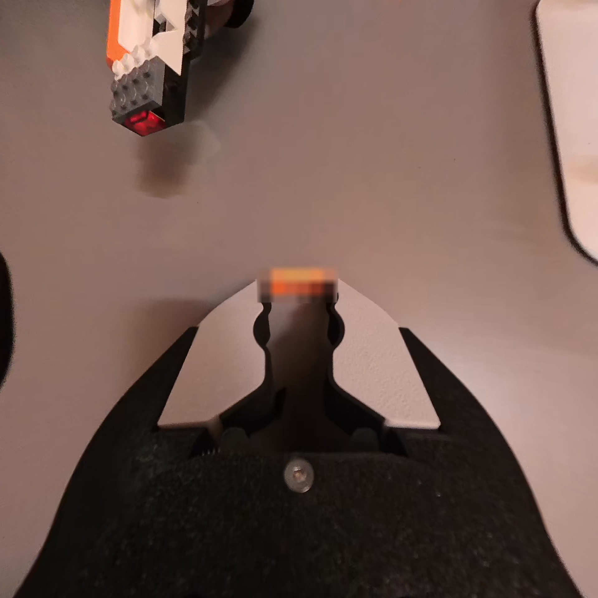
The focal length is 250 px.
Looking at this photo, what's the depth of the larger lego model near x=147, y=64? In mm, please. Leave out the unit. 94
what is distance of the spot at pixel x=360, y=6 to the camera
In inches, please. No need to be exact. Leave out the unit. 8
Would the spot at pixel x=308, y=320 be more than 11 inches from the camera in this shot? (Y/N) N
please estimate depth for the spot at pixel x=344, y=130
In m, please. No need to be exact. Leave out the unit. 0.17
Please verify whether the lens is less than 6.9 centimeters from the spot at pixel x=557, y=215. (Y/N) N
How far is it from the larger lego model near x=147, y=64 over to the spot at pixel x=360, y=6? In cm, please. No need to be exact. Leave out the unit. 21
